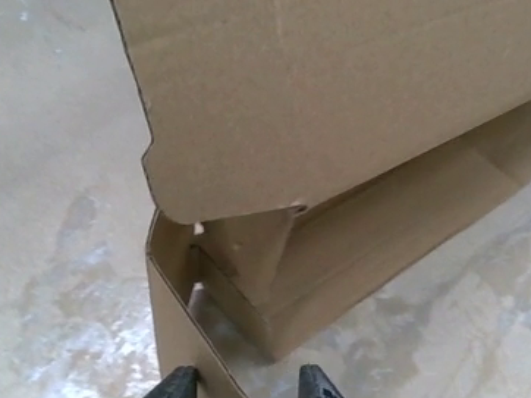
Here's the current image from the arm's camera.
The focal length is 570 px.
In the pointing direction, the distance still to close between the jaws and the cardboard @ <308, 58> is 4.4 centimeters.
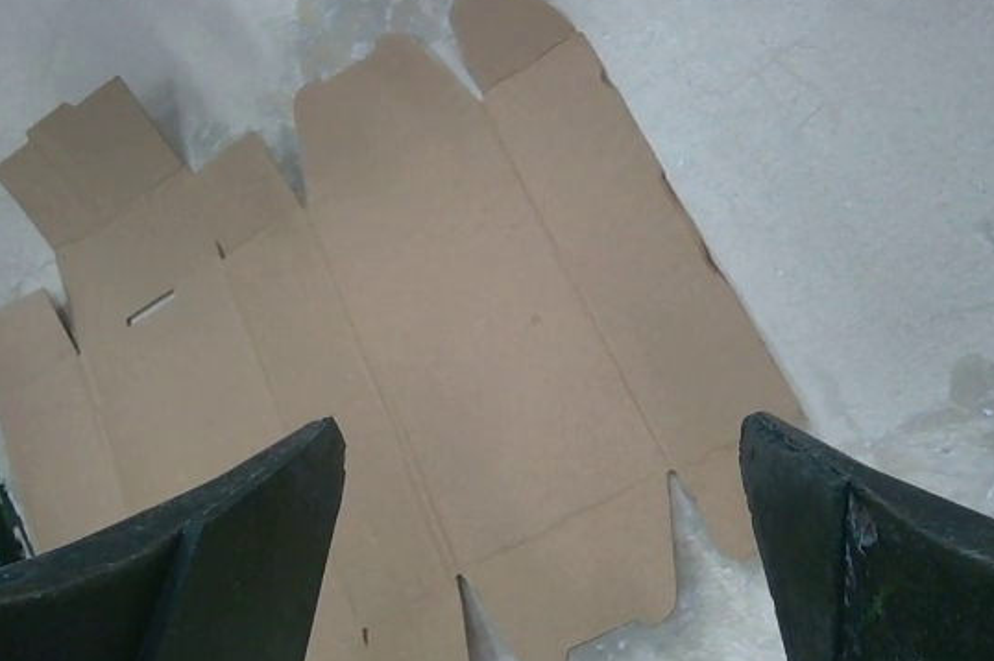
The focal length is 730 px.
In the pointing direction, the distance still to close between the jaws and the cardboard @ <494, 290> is 12.3 centimeters.
